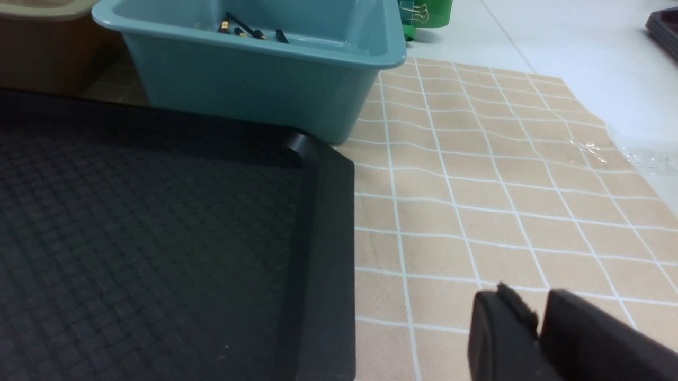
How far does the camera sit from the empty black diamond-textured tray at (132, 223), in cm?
31.0 cm, roughly.
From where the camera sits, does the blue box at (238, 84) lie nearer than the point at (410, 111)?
Yep
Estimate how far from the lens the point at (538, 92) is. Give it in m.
It's roughly 0.592 m from the lens.
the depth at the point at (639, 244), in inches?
Around 14.7 in.
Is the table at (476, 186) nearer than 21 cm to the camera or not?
Nope
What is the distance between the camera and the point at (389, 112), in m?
It's 0.495 m away.
